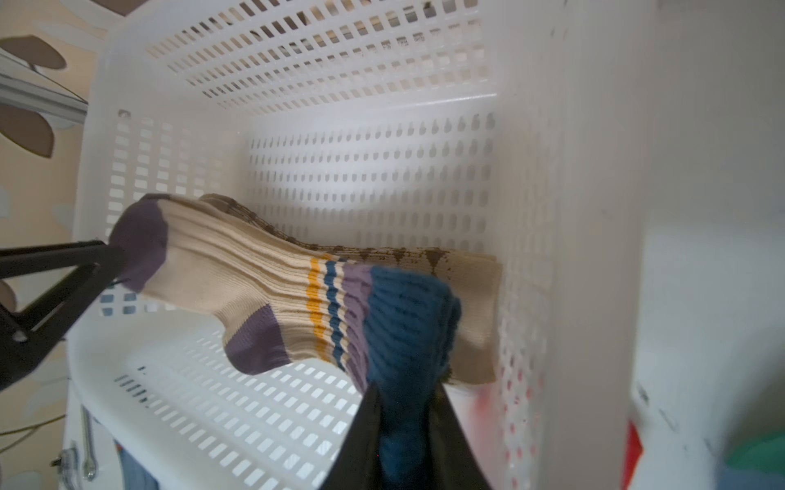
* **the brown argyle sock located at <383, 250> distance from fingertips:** 4.5 inches
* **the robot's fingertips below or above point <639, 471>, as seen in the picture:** above
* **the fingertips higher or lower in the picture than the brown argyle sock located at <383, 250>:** lower
